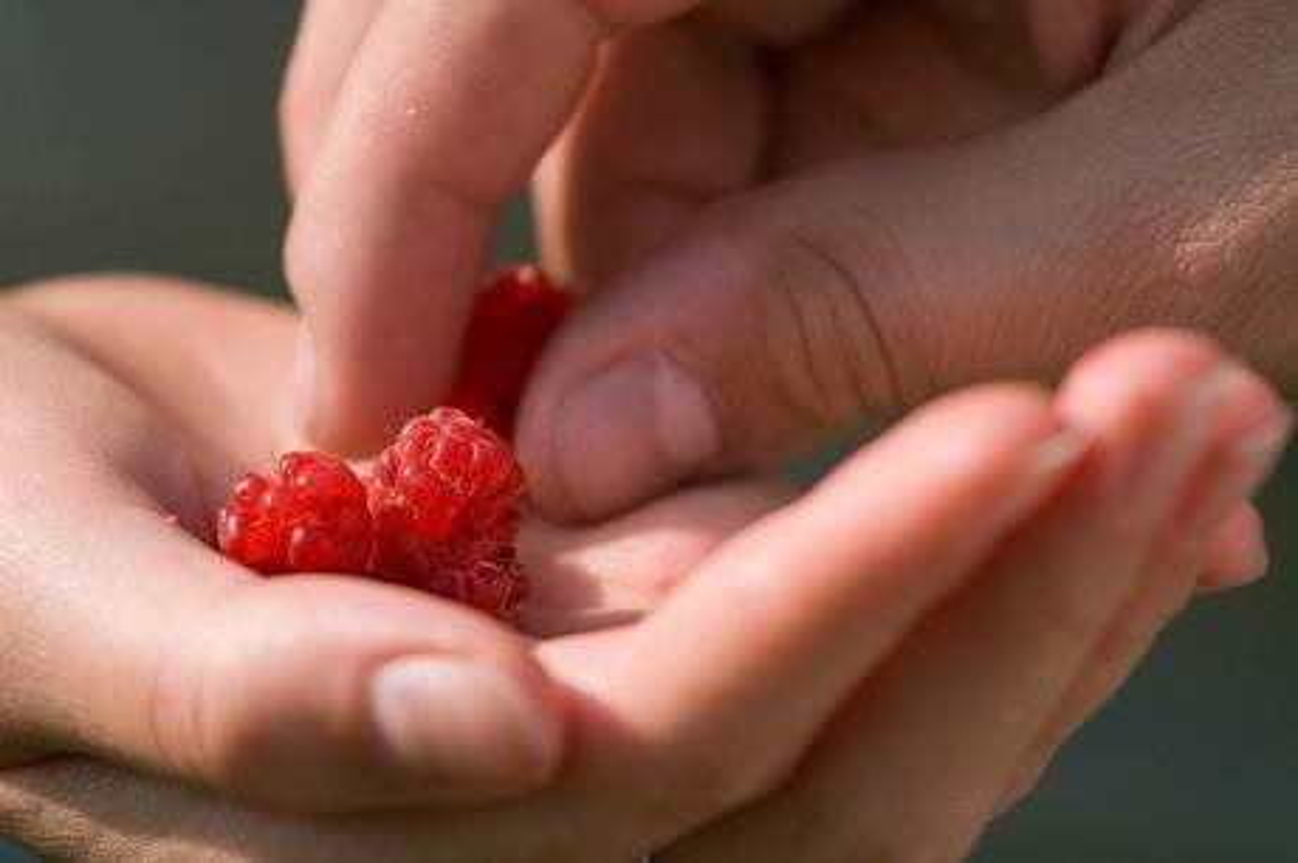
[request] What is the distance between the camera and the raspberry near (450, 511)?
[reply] It's roughly 23.6 centimetres from the lens.
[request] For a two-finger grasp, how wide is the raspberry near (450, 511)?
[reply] I'd estimate 1.8 centimetres.
